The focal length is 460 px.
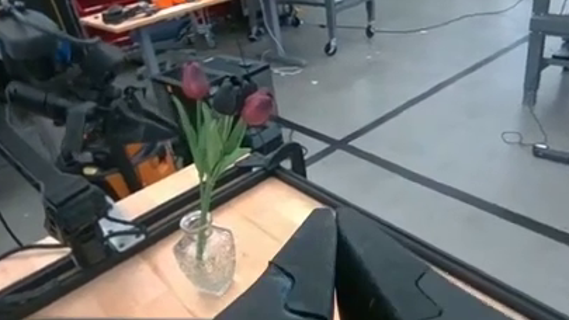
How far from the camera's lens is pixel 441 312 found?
6.0cm

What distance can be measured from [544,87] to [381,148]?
1.273m

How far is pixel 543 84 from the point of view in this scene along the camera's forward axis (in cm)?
298.3

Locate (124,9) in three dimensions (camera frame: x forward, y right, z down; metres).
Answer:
(3.161, -1.123, -1.062)

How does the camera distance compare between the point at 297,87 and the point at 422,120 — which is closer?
the point at 422,120

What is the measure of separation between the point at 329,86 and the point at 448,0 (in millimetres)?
2456

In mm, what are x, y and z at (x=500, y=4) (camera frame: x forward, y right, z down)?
(4669, 2284, -1640)

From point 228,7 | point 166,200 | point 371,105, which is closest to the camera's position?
point 166,200

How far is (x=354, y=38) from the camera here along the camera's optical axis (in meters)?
4.402

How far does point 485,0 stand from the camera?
482.5 centimetres

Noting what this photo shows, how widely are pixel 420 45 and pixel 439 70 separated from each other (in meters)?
0.630

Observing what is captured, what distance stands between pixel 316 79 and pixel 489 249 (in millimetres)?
2189

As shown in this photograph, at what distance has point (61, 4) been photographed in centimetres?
408.3

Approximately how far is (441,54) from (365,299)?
3.987 m

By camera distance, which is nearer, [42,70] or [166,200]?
[42,70]

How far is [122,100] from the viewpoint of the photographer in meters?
0.571

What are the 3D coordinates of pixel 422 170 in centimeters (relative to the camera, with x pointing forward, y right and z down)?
(236.0, 72.1, 5.3)

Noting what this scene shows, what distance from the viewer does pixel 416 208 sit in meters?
2.115

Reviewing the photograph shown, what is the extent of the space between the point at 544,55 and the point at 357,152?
50.89 inches

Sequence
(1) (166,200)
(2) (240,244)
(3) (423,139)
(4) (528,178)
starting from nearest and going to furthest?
(2) (240,244) < (1) (166,200) < (4) (528,178) < (3) (423,139)

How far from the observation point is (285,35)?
191.14 inches

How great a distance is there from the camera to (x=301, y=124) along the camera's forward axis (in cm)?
303.0

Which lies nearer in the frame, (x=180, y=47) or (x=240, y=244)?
(x=240, y=244)
